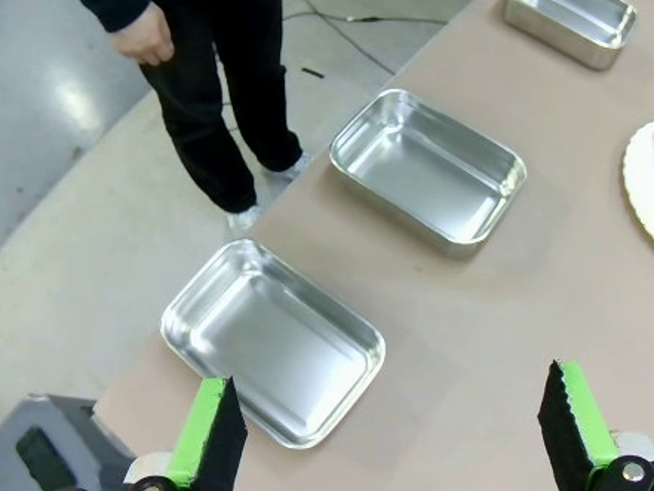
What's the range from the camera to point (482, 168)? 568 mm, roughly.
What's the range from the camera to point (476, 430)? 469 mm, roughly.
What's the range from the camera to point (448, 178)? 583 mm, roughly.
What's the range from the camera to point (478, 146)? 553 mm, roughly.
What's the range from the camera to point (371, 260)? 550 mm, roughly.
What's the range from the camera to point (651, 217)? 534 mm, roughly.
